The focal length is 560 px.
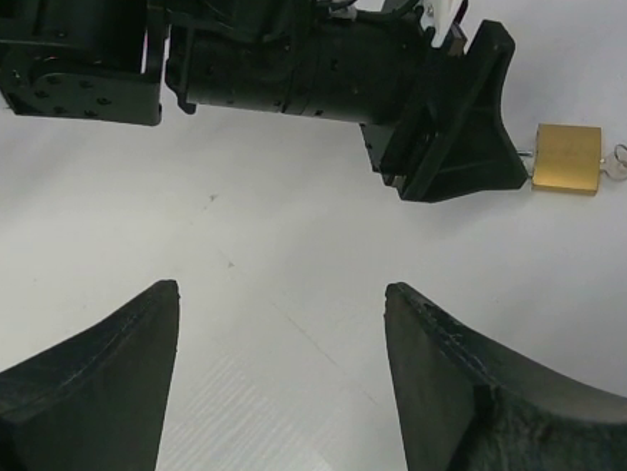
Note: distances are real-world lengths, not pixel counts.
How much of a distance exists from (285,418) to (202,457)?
6.2 centimetres

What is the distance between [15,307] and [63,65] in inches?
11.50

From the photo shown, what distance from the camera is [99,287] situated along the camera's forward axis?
0.441m

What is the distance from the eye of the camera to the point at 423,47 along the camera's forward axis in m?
0.264

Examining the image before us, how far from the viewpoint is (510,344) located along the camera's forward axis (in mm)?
359

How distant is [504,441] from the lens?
0.232ft

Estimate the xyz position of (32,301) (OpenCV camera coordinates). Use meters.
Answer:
(-0.232, 0.054, 0.450)

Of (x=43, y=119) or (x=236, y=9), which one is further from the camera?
(x=43, y=119)

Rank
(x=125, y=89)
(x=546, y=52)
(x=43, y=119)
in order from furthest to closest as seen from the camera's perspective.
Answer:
(x=43, y=119)
(x=546, y=52)
(x=125, y=89)

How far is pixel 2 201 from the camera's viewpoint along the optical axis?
498 mm

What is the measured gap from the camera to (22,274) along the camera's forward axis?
1.516 feet

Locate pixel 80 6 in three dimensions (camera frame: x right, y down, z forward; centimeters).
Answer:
(-9.8, -9.7, 22.8)

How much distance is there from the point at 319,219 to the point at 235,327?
100 mm

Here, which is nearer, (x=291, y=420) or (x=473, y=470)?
(x=473, y=470)

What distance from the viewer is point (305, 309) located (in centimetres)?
39.6

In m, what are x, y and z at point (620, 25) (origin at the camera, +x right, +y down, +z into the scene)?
(0.230, -0.158, 0.426)

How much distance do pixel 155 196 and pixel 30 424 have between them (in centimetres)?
41.5

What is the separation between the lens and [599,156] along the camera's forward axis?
1.226ft

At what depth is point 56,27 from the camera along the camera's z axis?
22.5cm

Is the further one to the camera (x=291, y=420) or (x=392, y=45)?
(x=291, y=420)

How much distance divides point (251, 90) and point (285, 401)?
211 mm

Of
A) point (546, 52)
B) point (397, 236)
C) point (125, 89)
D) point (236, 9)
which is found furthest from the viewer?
point (546, 52)

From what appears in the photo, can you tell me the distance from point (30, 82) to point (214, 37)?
8.3 centimetres
